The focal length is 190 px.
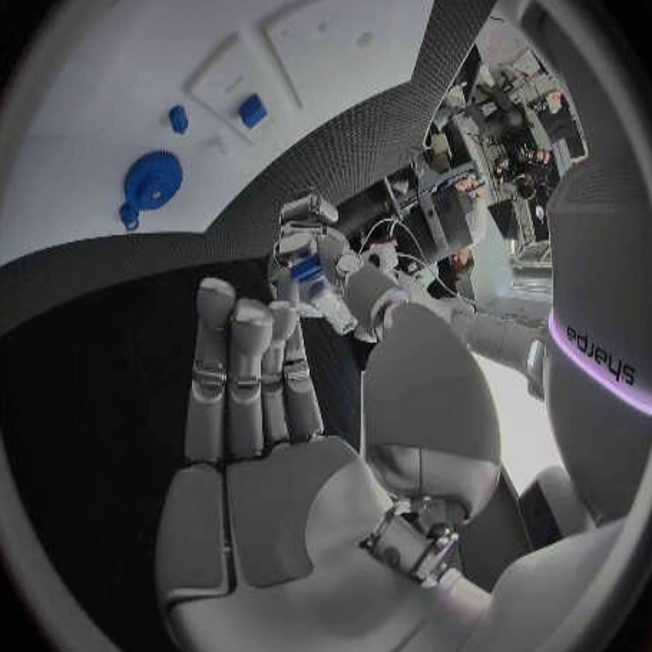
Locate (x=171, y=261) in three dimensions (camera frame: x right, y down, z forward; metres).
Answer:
(-0.289, -0.097, 0.283)

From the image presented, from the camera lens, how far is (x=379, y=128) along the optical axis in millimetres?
279

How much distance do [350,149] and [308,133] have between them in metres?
0.14

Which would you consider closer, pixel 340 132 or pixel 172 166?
pixel 172 166

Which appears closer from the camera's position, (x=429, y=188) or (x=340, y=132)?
(x=340, y=132)

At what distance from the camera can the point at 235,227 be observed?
0.36m

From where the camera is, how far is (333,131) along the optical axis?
0.24 meters

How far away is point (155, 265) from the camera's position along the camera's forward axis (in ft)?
0.82

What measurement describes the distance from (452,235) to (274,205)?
3.775 ft

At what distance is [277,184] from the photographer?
0.31m

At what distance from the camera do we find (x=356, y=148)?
32.4 centimetres

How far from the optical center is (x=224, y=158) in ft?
0.57

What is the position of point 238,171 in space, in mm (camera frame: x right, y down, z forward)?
(-118, -168, 213)

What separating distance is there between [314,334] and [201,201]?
6.597ft

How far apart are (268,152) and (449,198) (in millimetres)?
1288

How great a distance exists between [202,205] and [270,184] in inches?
4.87

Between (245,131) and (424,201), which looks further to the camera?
(424,201)

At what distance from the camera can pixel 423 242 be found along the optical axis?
41.83 inches

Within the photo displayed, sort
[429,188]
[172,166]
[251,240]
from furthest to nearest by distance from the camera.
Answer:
[429,188] → [251,240] → [172,166]

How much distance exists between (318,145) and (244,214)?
175 millimetres

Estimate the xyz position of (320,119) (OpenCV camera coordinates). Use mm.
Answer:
(-7, -220, 201)

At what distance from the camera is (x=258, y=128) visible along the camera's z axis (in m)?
0.16

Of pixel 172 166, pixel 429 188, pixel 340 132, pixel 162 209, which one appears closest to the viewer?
pixel 172 166
